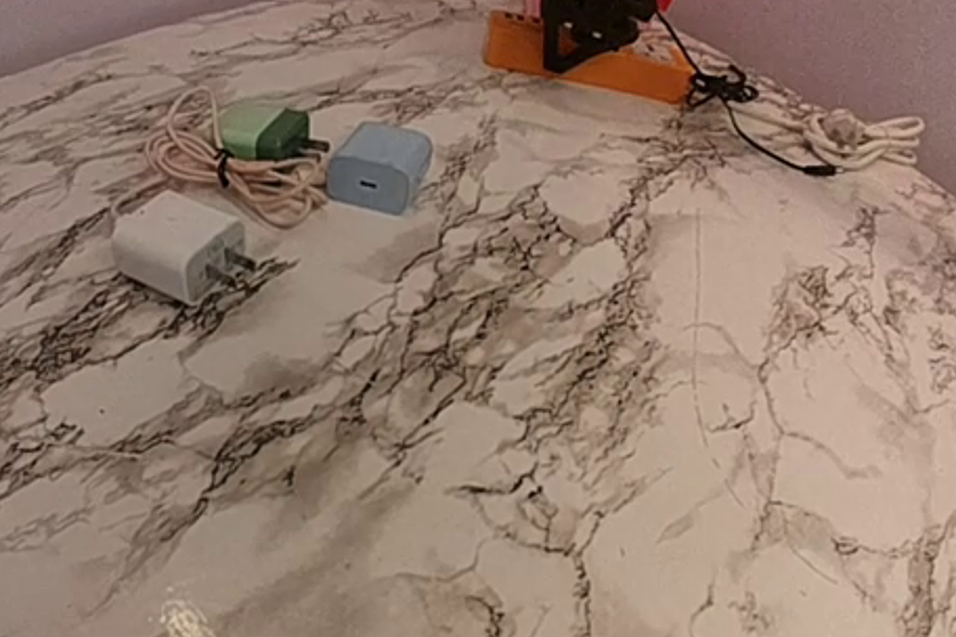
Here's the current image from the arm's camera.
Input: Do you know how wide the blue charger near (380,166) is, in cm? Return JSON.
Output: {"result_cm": 4}
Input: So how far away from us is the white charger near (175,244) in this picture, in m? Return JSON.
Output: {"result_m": 0.27}
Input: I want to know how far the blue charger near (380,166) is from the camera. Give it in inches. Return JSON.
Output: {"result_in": 13}
